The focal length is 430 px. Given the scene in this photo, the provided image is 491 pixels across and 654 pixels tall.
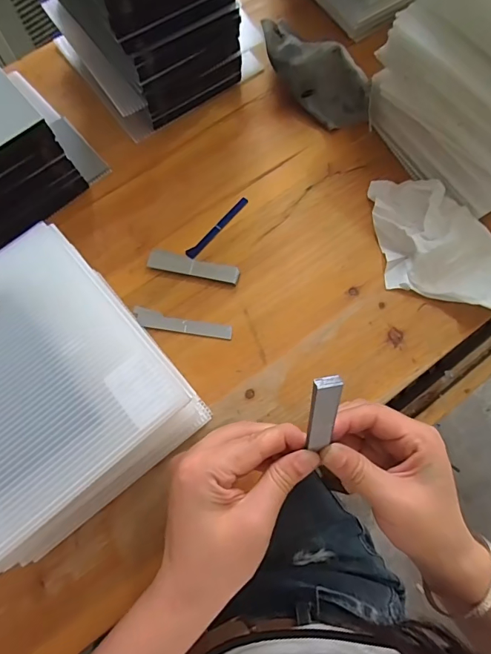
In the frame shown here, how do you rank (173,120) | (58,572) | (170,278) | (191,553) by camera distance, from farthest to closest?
(173,120) > (170,278) > (58,572) > (191,553)

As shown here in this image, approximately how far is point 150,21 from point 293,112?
15.9 centimetres

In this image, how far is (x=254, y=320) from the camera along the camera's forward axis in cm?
37.0

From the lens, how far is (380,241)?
390 millimetres

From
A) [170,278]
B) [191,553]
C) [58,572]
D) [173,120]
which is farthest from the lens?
[173,120]

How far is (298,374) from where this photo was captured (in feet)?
1.165

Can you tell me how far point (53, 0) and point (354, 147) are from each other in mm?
322

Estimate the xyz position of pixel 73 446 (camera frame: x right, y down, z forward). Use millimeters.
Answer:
(-100, 69, 250)

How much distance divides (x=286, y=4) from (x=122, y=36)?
0.244 metres

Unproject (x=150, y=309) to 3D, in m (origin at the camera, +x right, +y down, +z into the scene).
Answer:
(-0.081, -0.015, 0.372)

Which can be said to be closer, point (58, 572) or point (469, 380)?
point (58, 572)

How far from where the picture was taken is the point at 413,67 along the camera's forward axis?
1.145ft

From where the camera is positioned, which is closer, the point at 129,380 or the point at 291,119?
the point at 129,380

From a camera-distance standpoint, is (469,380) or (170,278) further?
(469,380)

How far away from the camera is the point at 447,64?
331 mm

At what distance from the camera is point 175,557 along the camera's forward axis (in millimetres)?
251

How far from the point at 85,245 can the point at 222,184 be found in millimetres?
140

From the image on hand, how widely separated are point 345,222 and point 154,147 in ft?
0.648

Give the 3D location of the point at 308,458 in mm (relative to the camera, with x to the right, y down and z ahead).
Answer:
(39, 82, 269)

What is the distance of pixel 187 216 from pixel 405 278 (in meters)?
0.205

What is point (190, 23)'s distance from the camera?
1.151 feet

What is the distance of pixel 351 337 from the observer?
367mm

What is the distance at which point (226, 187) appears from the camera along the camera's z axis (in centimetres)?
41.2
